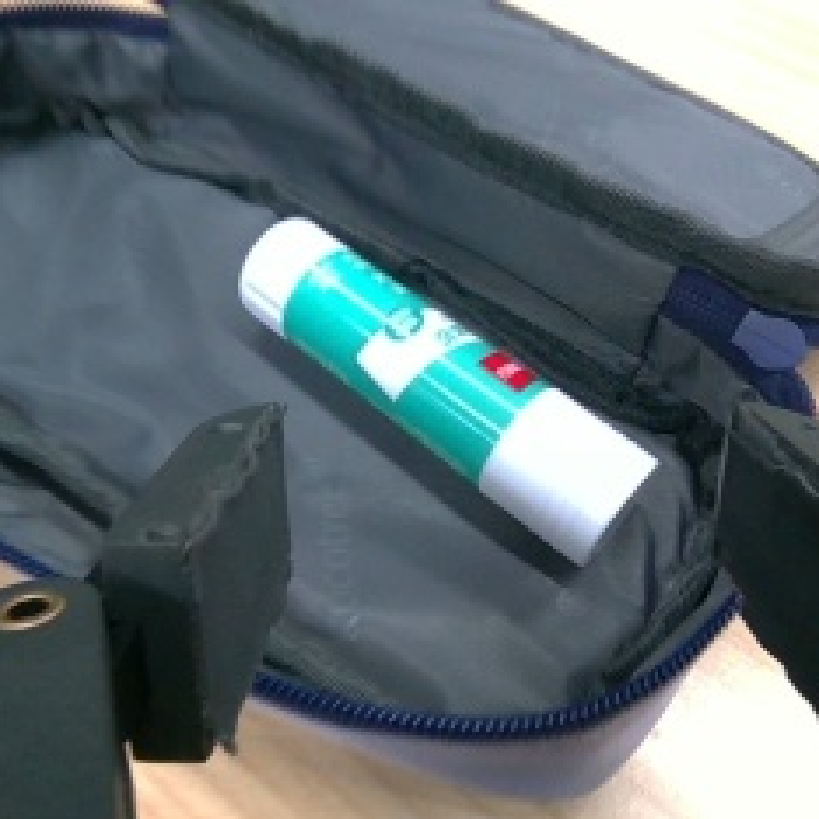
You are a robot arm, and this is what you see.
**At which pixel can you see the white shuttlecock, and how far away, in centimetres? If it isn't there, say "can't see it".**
can't see it

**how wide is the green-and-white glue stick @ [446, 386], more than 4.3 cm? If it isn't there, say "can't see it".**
no

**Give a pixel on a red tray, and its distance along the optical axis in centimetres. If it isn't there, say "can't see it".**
can't see it

